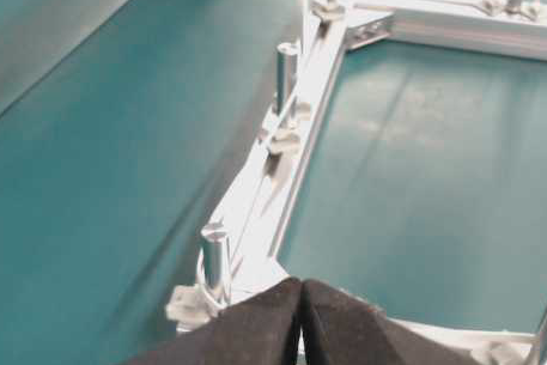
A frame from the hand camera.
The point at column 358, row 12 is 0.018 m above the table.
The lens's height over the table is 0.306 m.
